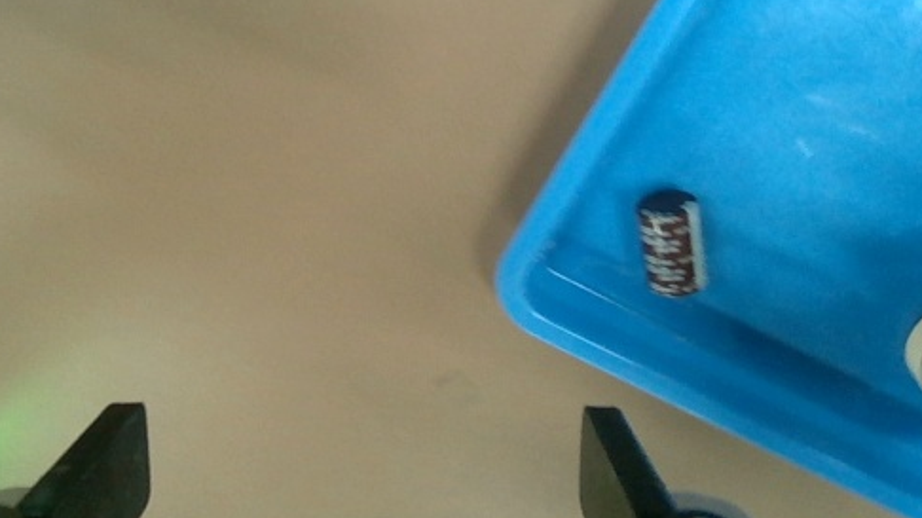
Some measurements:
- Turn this photo upside down. Is the gripper then to the left or right of the dark electrolytic capacitor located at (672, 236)?
(1) left (2) right
- 2
- Scanning the photo from its right edge to its left, does the centre come after or before the dark electrolytic capacitor?
(1) after (2) before
- 1
